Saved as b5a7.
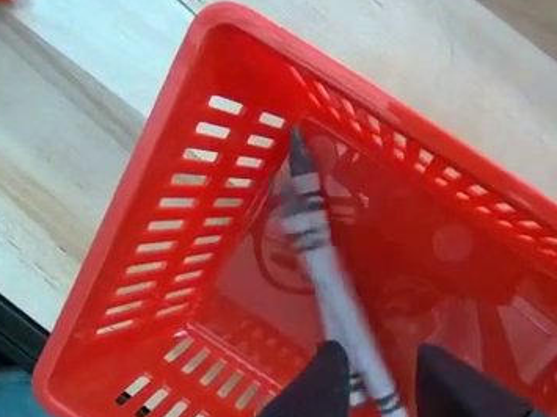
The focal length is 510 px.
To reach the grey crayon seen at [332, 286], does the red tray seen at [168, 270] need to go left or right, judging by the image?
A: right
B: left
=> A
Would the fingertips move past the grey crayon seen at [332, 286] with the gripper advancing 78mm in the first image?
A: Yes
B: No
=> A
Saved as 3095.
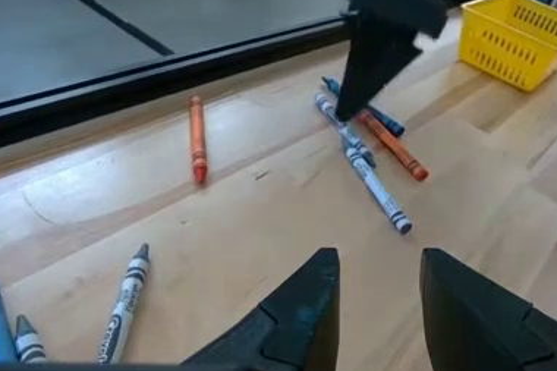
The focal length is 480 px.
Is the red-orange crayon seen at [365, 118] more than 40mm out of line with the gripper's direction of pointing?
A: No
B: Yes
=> A
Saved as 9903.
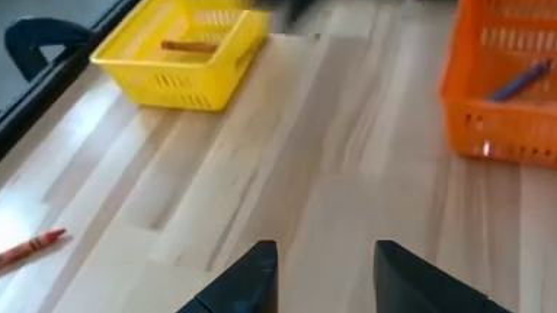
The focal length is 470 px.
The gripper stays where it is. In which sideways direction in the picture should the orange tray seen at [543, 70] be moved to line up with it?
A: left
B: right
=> A
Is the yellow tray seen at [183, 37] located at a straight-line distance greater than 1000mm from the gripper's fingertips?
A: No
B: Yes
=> A
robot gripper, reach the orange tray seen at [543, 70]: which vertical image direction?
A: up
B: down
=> A
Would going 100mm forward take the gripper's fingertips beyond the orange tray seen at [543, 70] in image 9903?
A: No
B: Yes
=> A
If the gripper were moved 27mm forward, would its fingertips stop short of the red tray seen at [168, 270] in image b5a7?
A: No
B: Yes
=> B
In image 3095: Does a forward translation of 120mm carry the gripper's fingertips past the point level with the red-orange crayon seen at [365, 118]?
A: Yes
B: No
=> B
